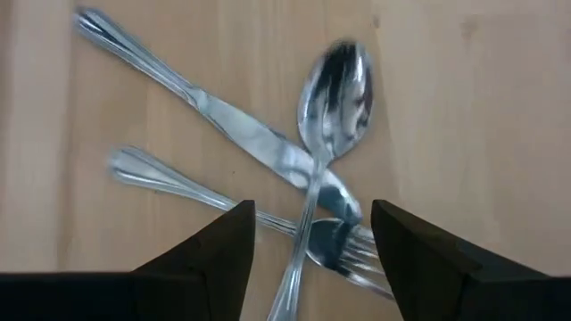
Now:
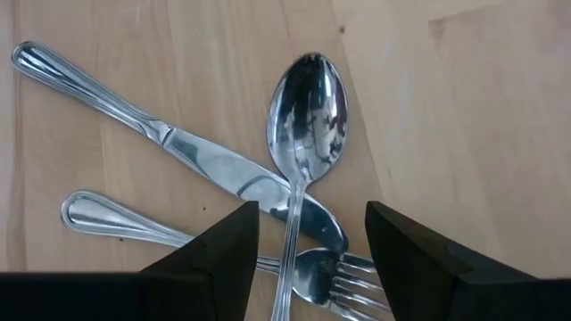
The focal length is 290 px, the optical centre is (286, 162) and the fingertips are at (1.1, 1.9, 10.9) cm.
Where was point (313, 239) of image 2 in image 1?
[328, 209]
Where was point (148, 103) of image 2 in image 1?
[192, 74]
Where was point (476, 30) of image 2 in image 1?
[505, 35]
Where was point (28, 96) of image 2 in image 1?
[83, 55]
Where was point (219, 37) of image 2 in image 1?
[262, 22]
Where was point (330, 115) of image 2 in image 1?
[358, 97]
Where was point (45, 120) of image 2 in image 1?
[96, 78]
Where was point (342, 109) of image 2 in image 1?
[370, 92]
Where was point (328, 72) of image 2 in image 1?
[361, 58]
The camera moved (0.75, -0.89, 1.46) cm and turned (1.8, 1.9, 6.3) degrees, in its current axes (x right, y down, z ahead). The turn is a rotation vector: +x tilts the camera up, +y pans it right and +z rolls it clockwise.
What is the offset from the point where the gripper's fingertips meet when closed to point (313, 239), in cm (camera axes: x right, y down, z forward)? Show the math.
Same point in image 1: (328, 209)
Lens distortion: small
Without the rotation = (328, 209) rotated by (-1.8, -1.9, -6.3) degrees = (324, 214)
Parallax in y = 214 - 239 = -25 px
Pixels from centre = 214 - 162 = 52 px
Depth = (focal length × move down - pixels from centre × move ahead) / parallax = (290 × (-0.89) - 52 × 1.46) / (-25) = (-258.1 - 75.92) / (-25) = -334.02 / (-25) = 13.4 cm
Right of the camera = (x - centre x) × depth / focal length = (313 - 286) × 13.4 / 290 = 1.2 cm
Down from the camera = (y - centre y) × depth / focal length = (239 - 162) × 13.4 / 290 = 3.6 cm
From the fingertips = (right, down, depth) - fingertips = (1.2, 3.6, 13.4) - (1.1, 1.9, 10.9) = (0.1, 1.7, 2.5) cm
Between the fingers? no
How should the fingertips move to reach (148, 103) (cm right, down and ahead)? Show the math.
Same point in image 1: (192, 74)
Lens distortion: small
Without the rotation = (192, 74) rotated by (-1.8, -1.9, -6.3) degrees = (173, 94)
Parallax in x = 173 - 148 = 25 px
Pixels from centre = 173 - 286 = -113 px
Depth = (focal length × move right - pixels from centre × move ahead) / parallax = (290 × 0.75 - (-113) × 1.46) / 25 = (217.5 - (-164.98)) / 25 = 382.48 / 25 = 15.3 cm
Right of the camera = (x - centre x) × depth / focal length = (148 - 286) × 15.3 / 290 = -7.3 cm
Down from the camera = (y - centre y) × depth / focal length = (103 - 162) × 15.3 / 290 = -3.1 cm
From the fingertips = (right, down, depth) - fingertips = (-7.3, -3.1, 15.3) - (1.1, 1.9, 10.9) = (-8.4, -5.0, 4.4) cm
Between the fingers? no
